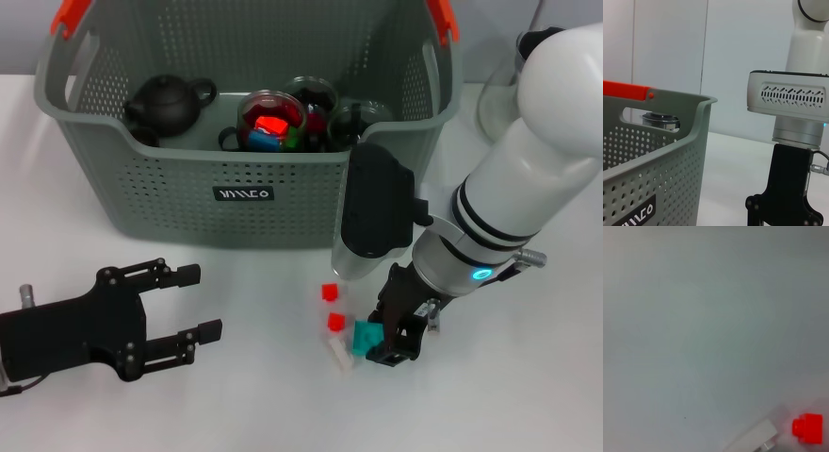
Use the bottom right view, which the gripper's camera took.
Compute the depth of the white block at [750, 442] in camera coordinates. roughly 19.2 centimeters
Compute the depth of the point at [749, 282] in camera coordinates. roughly 22.2 centimeters
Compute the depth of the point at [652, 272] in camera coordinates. roughly 22.4 centimeters
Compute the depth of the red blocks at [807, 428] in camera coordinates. roughly 18.5 centimeters
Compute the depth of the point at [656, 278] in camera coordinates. roughly 22.3 centimeters
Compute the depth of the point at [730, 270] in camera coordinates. roughly 22.4 centimeters
